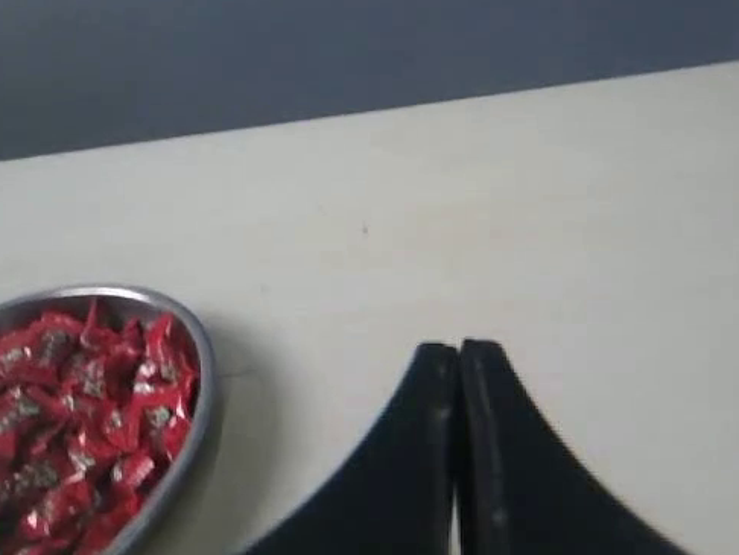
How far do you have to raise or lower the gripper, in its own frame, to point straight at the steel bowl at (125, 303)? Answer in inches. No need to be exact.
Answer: 6 in down
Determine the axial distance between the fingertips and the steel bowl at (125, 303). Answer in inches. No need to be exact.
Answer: 12 in
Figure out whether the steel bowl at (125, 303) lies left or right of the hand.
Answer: left
